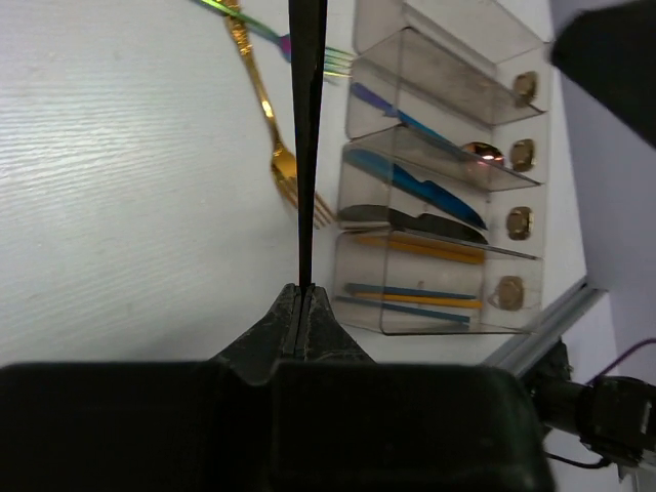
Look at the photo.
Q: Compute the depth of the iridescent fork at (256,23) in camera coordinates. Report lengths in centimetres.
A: 29.2 cm from the camera.
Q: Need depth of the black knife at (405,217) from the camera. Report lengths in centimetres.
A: Around 38.6 cm.
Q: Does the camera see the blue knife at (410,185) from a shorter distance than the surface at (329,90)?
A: No.
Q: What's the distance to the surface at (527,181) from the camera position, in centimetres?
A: It's 42.5 cm away.
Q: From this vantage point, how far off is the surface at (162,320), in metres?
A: Its depth is about 0.256 m.
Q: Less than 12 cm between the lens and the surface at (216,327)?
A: No.
